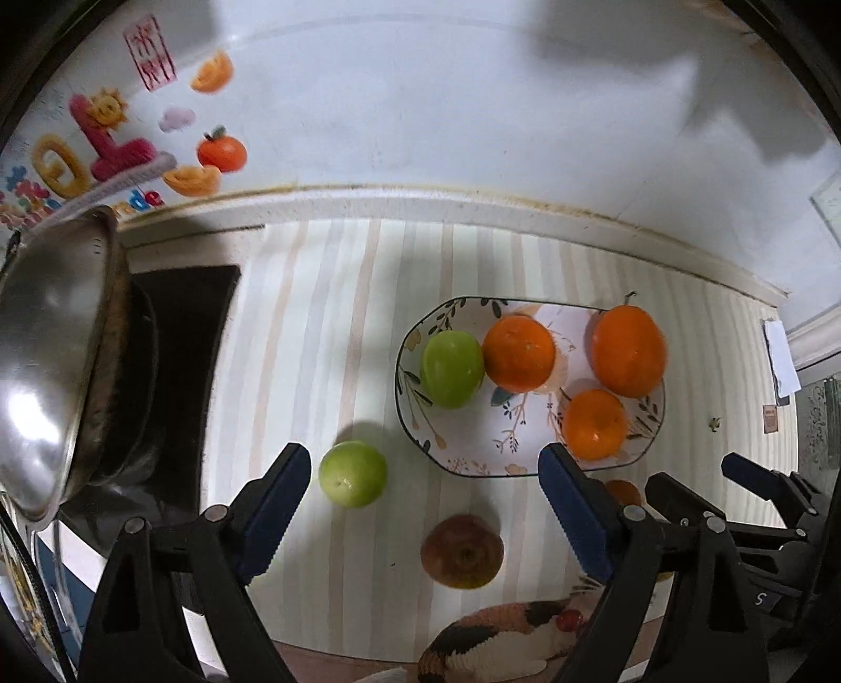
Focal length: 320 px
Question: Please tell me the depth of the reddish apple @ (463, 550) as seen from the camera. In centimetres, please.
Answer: 20.5

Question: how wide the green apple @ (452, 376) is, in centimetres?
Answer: 5.0

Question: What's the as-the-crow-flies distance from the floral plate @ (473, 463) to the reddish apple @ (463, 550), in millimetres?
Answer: 75

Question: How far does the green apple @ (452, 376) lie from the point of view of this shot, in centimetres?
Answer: 24.1

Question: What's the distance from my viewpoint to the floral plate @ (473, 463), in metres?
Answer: 0.256

